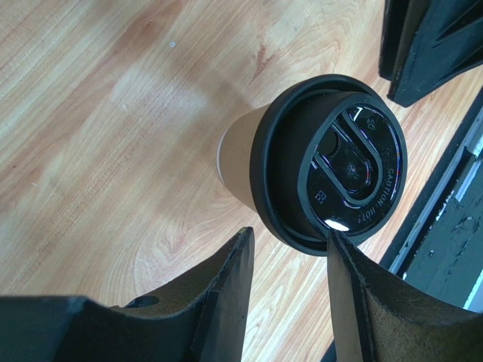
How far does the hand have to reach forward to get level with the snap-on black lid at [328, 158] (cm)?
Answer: 2.9 centimeters
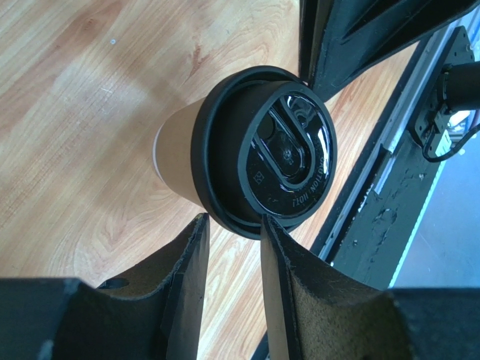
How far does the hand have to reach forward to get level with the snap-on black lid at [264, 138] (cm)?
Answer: 2.8 centimeters
